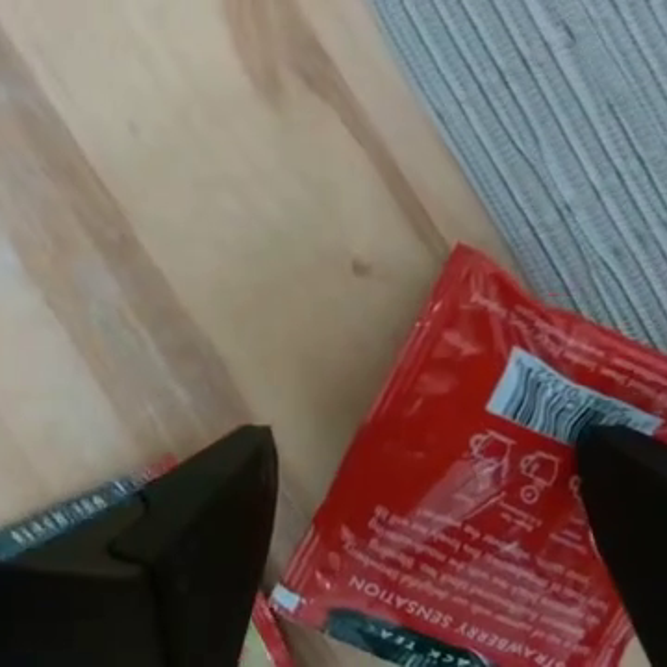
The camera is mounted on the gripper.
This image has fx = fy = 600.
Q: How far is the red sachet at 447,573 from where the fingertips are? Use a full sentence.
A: The distance separating the red sachet at 447,573 from the fingertips is 0.025 metres.
